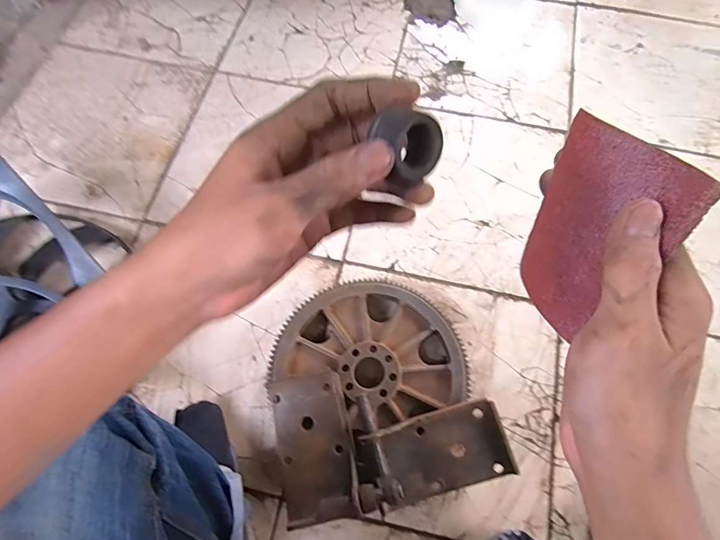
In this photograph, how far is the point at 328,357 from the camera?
0.68m

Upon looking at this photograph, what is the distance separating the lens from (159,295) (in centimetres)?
18.6

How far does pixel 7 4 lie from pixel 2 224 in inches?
25.93

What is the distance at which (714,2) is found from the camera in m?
1.02

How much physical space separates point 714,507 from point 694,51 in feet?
3.11

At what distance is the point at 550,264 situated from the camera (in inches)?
8.90

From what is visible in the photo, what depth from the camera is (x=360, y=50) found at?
39.25 inches

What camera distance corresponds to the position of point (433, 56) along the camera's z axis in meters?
0.98

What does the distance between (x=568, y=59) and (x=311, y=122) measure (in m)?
1.00

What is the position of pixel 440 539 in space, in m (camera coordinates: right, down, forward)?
(0.118, 0.398, 0.618)

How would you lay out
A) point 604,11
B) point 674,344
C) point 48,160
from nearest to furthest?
point 674,344 < point 48,160 < point 604,11

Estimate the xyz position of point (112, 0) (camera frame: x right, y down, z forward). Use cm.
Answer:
(-62.6, -68.3, 105.8)

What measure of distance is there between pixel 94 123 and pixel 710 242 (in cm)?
128.3

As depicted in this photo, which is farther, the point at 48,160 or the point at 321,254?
the point at 48,160

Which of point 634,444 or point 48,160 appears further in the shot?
point 48,160

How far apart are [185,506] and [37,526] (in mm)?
187

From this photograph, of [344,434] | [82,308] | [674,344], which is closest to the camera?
[674,344]

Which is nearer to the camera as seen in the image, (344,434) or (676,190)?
(676,190)

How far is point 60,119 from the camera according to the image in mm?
916

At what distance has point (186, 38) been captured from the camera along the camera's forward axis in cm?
100.8

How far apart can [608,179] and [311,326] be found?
611 millimetres

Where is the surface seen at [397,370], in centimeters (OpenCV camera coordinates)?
(6.0, 16.1, 67.0)

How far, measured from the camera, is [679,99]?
90.1 cm
